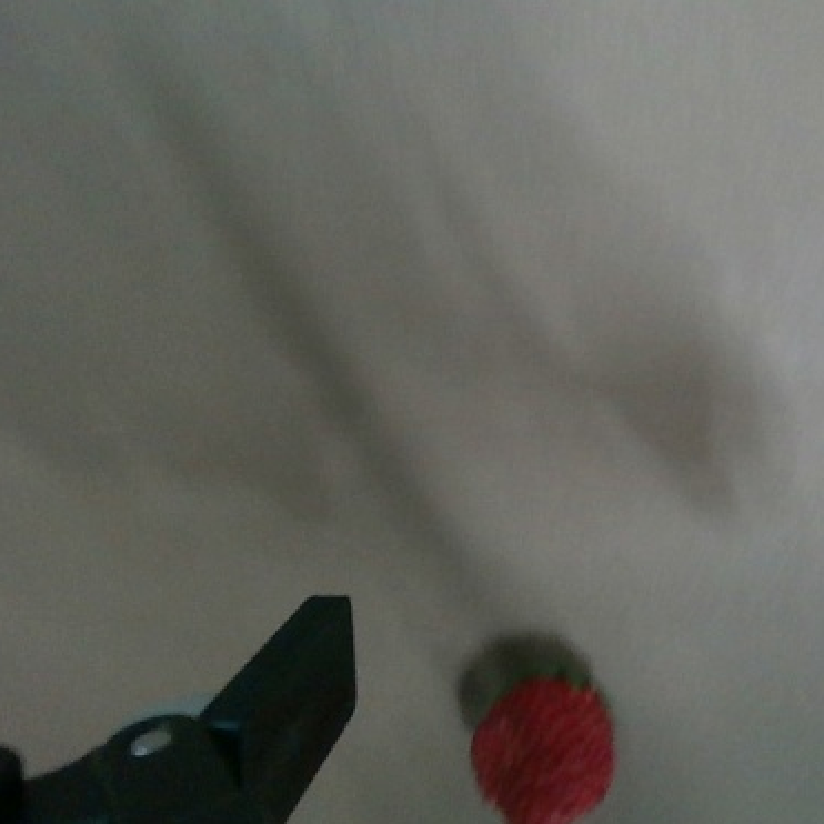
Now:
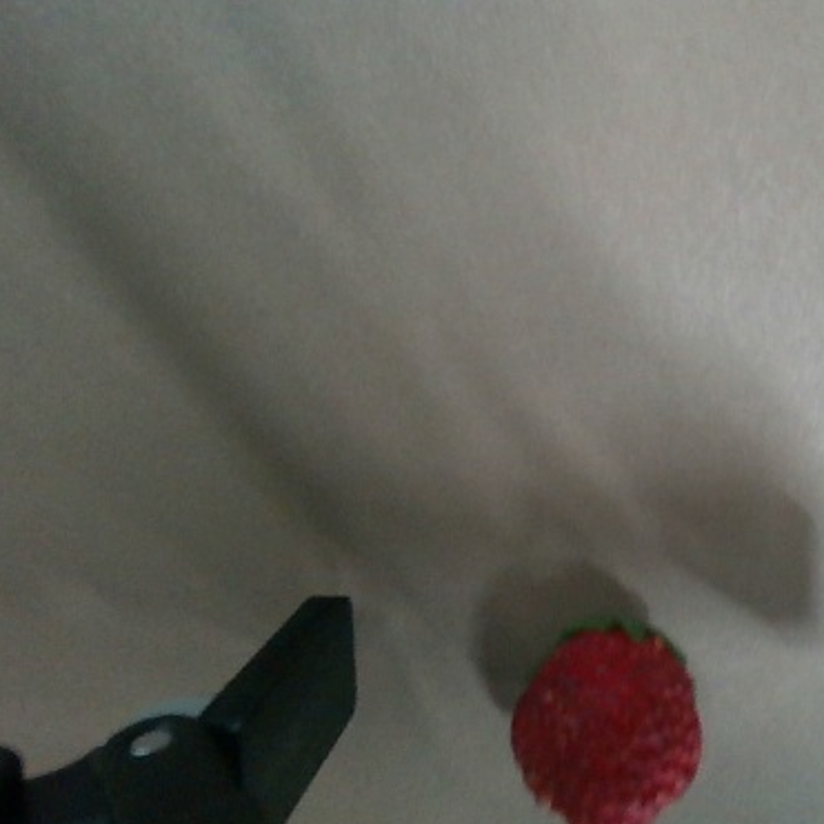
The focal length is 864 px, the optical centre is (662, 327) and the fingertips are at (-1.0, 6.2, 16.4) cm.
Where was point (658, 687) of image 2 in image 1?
[587, 726]
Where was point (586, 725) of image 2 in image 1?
[528, 751]
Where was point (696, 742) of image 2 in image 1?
[609, 770]
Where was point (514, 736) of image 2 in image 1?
[477, 743]
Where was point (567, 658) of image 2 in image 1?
[520, 698]
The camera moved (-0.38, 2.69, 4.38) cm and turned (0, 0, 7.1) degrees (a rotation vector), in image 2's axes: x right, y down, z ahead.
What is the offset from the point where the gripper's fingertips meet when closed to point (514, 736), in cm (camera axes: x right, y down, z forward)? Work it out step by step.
In image 1: (477, 743)
Lens distortion: small
With the camera's turn undone = (477, 743) rotated by (0, 0, -7.1) degrees = (530, 763)
Parallax in y = 763 - 736 = 27 px
Pixels from centre = 763 - 327 = 436 px
Depth = (focal length · move down - pixels from centre · move ahead) / parallax = (864 · 2.69 - 436 · 4.38) / 27 = (2324.16 - 1909.68) / 27 = 414.48 / 27 = 15.4 cm
Right of the camera = (x - centre x) · depth / focal length = (514 - 662) · 15.4 / 864 = -2.6 cm
Down from the camera = (y - centre y) · depth / focal length = (736 - 327) · 15.4 / 864 = 7.3 cm
Offset = (right, down, depth) - fingertips = (-2.6, 7.3, 15.4) - (-1.0, 6.2, 16.4) = (-1.6, 1.1, -1.0) cm
Would closing now pinch that exact spot? yes
